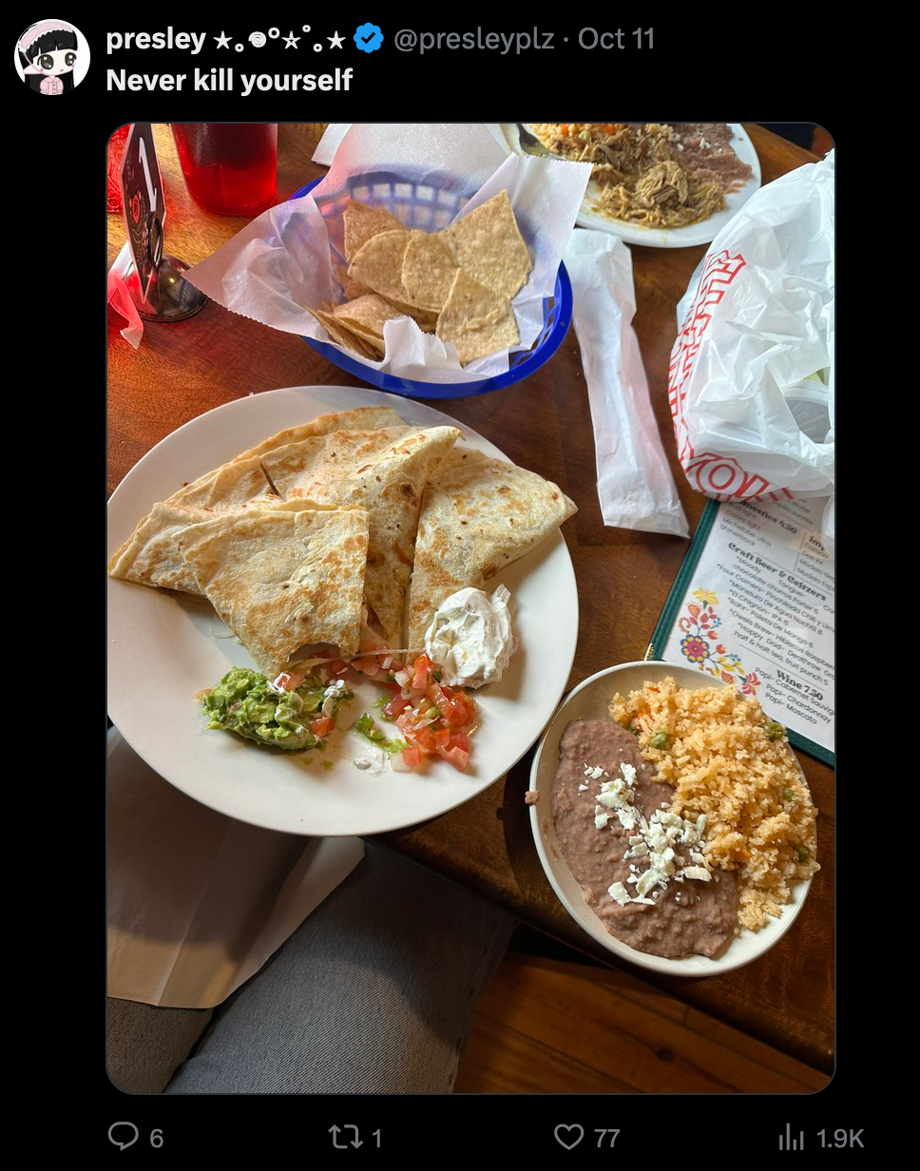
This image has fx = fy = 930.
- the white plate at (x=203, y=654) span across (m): 0.251
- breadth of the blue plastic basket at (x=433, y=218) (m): 0.198
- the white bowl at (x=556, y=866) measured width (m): 0.167
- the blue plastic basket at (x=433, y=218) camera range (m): 0.685
